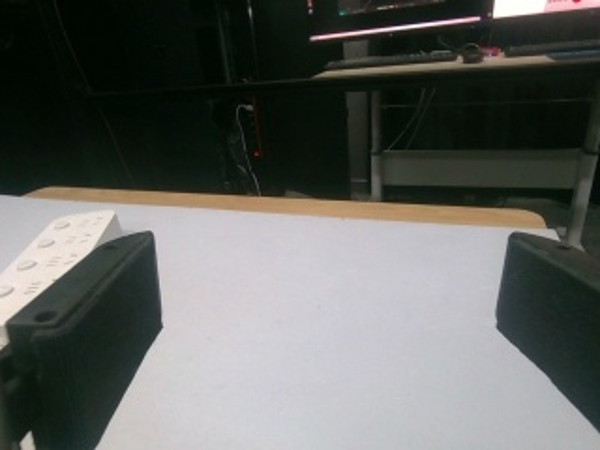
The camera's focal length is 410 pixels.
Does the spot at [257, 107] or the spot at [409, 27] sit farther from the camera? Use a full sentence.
Of the spot at [257, 107] and the spot at [409, 27], the one sitting further away is the spot at [257, 107].

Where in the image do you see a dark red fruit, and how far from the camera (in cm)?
I don't see a dark red fruit.

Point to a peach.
No peach in view, so I can't say.

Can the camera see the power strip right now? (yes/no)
yes

